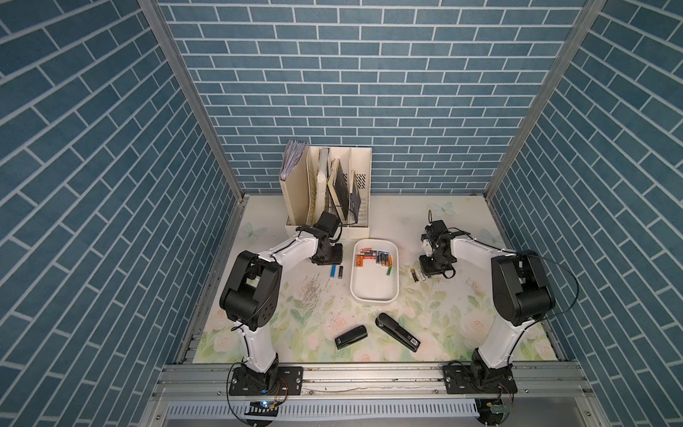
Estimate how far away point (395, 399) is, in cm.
73.2
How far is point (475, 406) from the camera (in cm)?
71.8
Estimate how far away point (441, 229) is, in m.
0.821
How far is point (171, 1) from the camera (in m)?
0.715
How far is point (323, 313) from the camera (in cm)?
88.0
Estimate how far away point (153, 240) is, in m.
0.734
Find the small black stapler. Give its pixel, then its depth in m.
(349, 338), 0.795 m
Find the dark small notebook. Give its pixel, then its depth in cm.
(356, 200), 118.8 cm
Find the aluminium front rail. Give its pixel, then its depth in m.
(171, 382), 0.763 m
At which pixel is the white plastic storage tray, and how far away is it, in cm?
(376, 286), 94.6 cm
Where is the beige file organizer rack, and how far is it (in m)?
(336, 181), 0.974 m
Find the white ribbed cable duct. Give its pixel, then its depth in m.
(233, 409), 0.715 m
